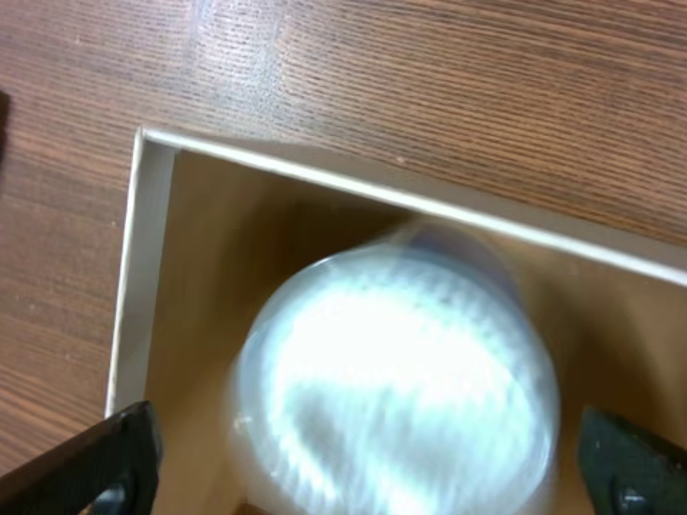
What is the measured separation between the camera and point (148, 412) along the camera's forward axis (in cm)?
9.3

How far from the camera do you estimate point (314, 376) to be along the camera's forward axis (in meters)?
0.111

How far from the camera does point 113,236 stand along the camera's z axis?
233mm

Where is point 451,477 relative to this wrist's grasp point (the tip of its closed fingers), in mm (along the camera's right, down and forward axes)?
(16, 13, 4)

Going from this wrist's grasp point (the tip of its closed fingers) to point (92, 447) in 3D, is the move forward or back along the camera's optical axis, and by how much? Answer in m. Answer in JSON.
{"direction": "back", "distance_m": 0.020}

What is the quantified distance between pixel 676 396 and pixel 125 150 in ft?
0.849

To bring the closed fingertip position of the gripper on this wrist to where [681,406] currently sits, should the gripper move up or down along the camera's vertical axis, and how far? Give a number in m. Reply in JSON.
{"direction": "down", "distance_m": 0.025}

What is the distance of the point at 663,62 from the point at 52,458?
0.659 feet

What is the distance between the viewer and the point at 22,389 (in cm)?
27.1

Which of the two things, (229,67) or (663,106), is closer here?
(663,106)

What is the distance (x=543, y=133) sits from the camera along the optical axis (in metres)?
0.169

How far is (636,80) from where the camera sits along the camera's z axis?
156 millimetres

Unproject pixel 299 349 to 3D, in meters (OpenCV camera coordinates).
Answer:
(-0.010, 0.022, 0.111)

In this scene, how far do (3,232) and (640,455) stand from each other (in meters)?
0.290

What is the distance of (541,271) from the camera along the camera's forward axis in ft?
0.580

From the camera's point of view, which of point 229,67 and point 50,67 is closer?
point 229,67

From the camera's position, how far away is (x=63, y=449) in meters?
0.073

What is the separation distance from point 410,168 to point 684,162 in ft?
0.329

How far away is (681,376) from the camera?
0.170 m

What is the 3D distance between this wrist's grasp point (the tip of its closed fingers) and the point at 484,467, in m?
0.025

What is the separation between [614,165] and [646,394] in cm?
9.2

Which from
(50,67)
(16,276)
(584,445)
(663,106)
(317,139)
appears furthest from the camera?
(16,276)

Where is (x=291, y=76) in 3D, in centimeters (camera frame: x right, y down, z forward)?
(-2.1, -7.4, 19.2)

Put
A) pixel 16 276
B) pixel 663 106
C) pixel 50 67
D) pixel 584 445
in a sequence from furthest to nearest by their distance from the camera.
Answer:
1. pixel 16 276
2. pixel 50 67
3. pixel 663 106
4. pixel 584 445

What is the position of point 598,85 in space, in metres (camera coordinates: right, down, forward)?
(0.093, -0.063, 0.160)

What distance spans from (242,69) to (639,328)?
0.191 metres

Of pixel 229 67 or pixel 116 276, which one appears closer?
pixel 229 67
